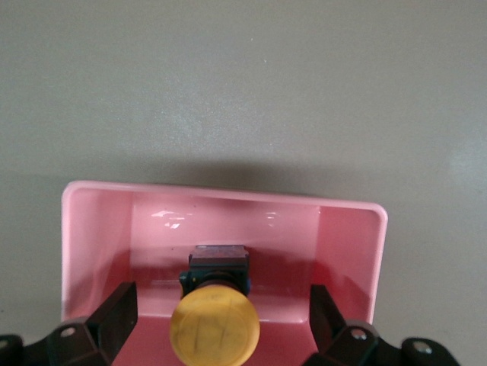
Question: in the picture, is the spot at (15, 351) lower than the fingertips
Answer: Yes.

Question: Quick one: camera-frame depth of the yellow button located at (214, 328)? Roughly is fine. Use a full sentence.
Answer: The distance from the camera to the yellow button located at (214, 328) is 5 inches.

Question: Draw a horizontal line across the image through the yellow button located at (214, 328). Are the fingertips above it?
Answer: Yes.

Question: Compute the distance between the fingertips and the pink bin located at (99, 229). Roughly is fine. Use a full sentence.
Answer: Measured from the fingertips, the pink bin located at (99, 229) is 3 inches away.

